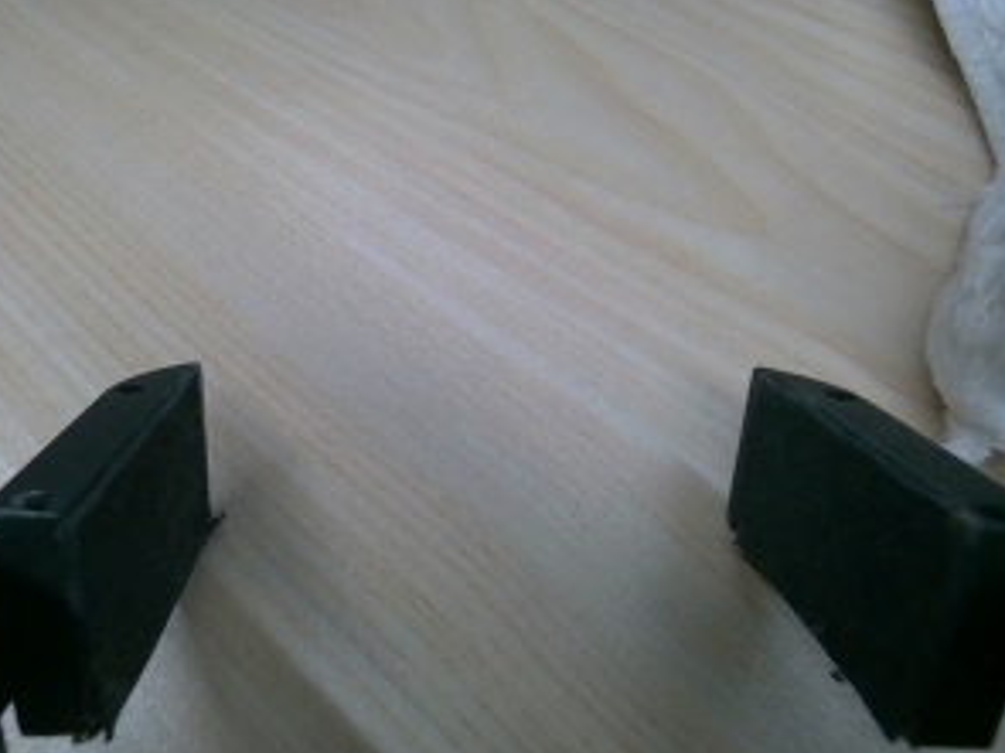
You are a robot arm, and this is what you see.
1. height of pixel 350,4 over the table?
Approximately 0 cm.
